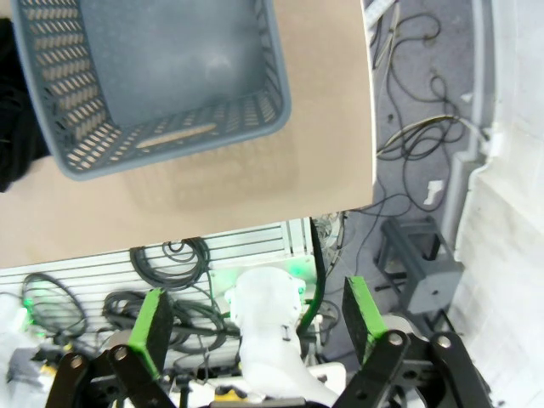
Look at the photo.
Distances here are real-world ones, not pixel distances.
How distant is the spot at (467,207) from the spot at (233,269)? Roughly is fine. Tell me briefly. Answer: Just about 1.38 m.
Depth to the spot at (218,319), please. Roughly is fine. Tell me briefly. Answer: Close to 0.74 m.
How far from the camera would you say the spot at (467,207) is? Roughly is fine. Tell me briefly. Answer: About 1.44 m from the camera.
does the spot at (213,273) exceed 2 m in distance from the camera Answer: Nope
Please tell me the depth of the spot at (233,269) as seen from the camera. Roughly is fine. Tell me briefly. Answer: 0.67 m.
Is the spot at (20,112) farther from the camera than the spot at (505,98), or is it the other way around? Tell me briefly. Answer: The spot at (505,98) is deeper.
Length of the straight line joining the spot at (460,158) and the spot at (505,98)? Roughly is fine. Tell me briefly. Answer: About 0.41 m apart.
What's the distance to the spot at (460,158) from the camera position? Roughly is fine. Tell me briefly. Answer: Its depth is about 1.37 m.
